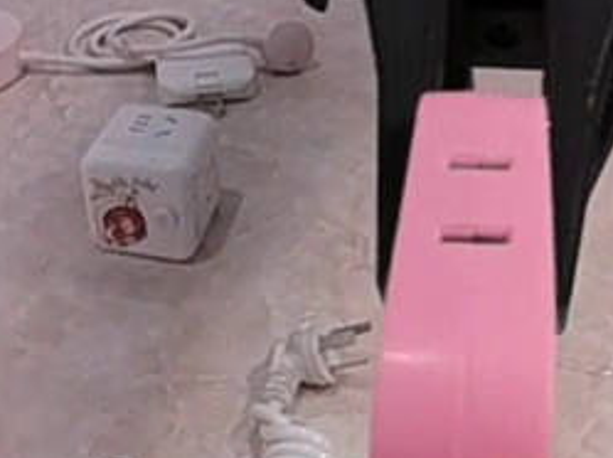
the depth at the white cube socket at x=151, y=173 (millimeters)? Approx. 403 millimeters.
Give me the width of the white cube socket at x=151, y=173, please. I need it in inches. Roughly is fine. Approx. 3 inches.
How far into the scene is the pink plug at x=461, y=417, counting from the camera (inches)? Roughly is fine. Approx. 3 inches.
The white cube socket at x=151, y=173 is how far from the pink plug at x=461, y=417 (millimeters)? Approx. 345 millimeters.
